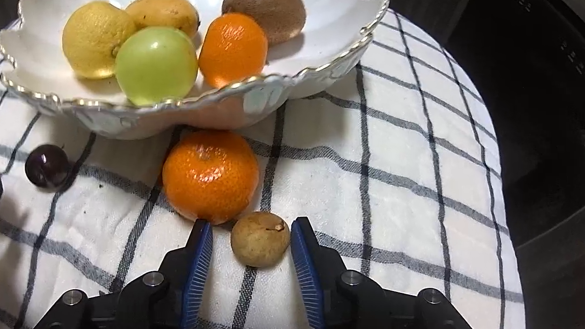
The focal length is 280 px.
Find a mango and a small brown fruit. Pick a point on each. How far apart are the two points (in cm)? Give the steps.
Mango: at (165, 10), depth: about 17.2 cm
Small brown fruit: at (259, 239), depth: about 11.4 cm
Difference across the image: about 15.1 cm
Depth difference = 17.2 - 11.4 = 5.8 cm
Total distance = sqrt(difference across the image^2 + depth difference^2) = sqrt(15.1^2 + 5.8^2) = 16.2 cm
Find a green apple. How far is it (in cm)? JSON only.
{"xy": [156, 64], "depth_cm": 13.4}
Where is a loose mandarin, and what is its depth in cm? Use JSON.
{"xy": [209, 175], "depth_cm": 11.6}
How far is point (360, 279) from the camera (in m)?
0.072
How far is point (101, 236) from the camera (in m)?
0.126
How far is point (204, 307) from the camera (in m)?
0.113
